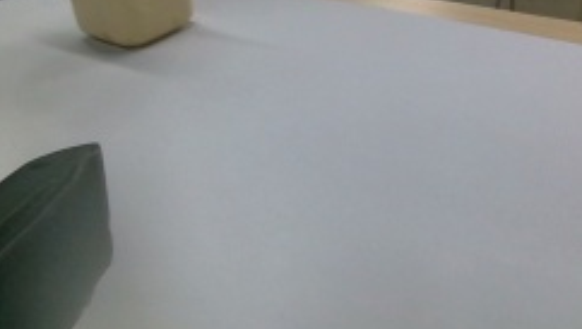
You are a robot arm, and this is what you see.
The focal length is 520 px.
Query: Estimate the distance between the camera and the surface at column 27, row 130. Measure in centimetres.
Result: 33.6 centimetres
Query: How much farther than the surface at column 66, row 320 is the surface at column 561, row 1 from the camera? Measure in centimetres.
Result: 125.6 centimetres
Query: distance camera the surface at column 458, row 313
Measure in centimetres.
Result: 20.2 centimetres
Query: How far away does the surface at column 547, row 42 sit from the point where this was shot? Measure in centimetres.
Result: 38.5 centimetres
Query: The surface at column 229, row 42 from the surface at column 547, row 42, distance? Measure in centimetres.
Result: 25.0 centimetres
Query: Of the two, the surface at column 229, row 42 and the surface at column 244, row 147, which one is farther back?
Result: the surface at column 229, row 42
